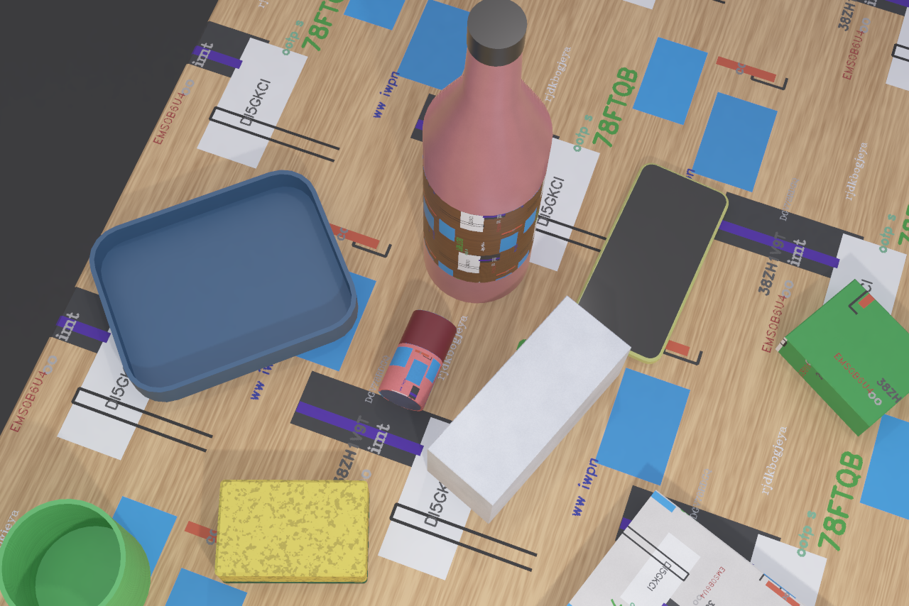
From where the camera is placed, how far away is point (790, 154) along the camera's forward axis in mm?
975

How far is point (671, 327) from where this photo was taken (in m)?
0.917

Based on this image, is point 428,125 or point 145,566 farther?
point 145,566

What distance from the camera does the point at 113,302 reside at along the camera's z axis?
92.1 centimetres

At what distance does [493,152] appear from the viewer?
2.411 ft

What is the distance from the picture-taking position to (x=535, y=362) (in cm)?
85.0

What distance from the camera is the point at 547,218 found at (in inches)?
37.53

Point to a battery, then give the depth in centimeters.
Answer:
[417,360], 87.9 centimeters

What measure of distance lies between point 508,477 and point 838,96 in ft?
1.329

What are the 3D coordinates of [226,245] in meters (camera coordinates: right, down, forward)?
(-0.162, -0.041, 0.938)

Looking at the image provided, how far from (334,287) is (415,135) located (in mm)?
133

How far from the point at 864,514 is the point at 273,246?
0.446 m

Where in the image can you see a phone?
[652,258]

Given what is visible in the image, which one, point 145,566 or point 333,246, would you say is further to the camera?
point 333,246

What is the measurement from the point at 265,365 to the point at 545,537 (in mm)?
223

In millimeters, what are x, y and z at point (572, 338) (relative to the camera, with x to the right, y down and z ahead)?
(76, 23, 856)

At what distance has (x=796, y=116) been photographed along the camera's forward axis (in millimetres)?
986

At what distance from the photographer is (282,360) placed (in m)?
0.910
